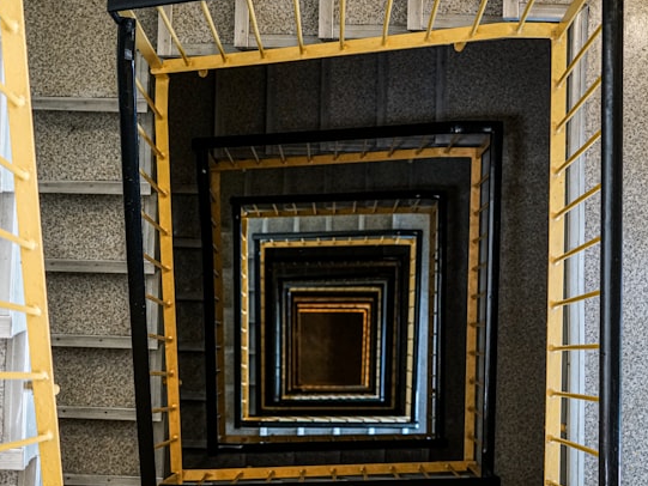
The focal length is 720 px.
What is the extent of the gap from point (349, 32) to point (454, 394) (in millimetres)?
2063

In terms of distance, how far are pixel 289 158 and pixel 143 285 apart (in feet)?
5.29

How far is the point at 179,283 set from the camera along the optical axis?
3.69 meters

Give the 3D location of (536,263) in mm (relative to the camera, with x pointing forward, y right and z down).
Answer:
(3298, 967, 98)

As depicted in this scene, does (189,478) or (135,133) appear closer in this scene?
(135,133)

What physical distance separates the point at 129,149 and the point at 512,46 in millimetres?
1928

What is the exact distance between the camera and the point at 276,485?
2736 millimetres

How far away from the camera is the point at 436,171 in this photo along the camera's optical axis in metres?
3.79

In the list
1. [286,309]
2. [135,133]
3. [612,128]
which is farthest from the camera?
[286,309]

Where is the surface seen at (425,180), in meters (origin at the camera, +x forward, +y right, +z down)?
(3.82, 0.53, -0.33)

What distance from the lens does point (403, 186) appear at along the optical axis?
151 inches

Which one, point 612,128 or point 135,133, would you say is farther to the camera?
point 135,133

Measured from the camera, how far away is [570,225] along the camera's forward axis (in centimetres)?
244

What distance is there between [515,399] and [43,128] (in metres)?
2.34

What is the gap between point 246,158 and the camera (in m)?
3.67

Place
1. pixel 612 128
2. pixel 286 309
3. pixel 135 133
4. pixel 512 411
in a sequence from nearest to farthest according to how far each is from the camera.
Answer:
pixel 612 128 → pixel 135 133 → pixel 512 411 → pixel 286 309

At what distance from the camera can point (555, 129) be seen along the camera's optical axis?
2347 millimetres

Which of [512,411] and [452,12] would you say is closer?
[452,12]

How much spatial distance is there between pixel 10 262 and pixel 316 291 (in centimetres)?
294

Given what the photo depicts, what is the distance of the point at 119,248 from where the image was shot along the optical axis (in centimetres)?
286

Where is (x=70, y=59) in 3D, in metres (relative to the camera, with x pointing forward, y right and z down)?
(2.87, -1.00, -0.72)

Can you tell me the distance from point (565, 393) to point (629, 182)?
2.74 feet

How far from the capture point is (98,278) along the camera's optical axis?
9.57ft
